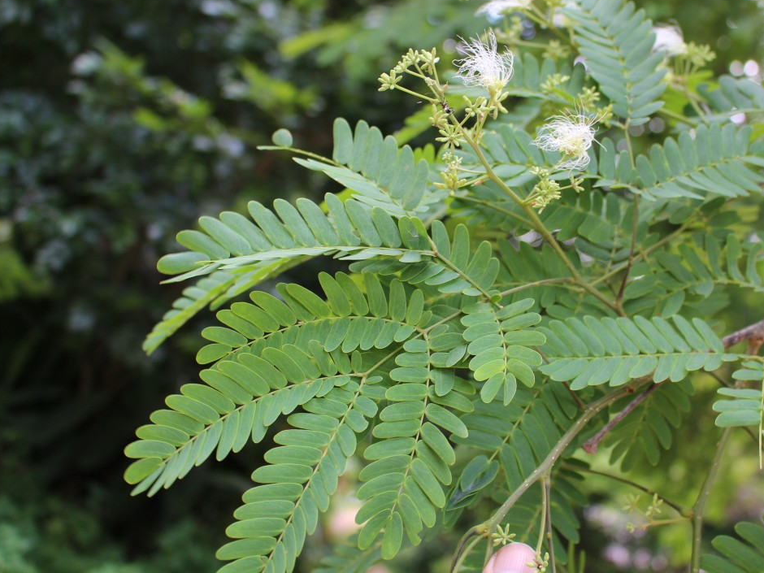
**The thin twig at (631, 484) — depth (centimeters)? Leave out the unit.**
35.8

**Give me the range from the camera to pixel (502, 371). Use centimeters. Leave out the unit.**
29.5

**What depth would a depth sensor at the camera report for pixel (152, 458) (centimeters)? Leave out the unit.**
29.8

